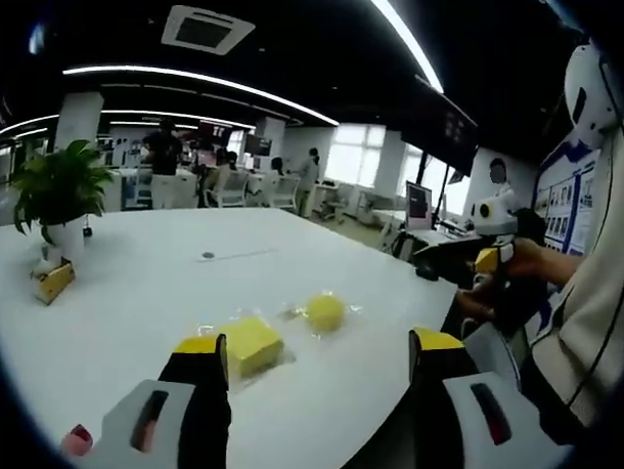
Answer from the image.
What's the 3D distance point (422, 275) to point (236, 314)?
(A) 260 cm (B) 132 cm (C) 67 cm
(C) 67 cm
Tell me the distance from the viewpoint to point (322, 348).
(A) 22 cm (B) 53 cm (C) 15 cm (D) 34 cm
(D) 34 cm
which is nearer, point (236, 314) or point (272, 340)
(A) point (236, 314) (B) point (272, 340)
(B) point (272, 340)
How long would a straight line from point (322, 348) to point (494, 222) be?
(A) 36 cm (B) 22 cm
(A) 36 cm
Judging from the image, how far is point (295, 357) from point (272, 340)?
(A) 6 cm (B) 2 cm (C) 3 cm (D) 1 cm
(A) 6 cm
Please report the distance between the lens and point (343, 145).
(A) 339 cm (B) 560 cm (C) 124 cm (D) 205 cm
(B) 560 cm
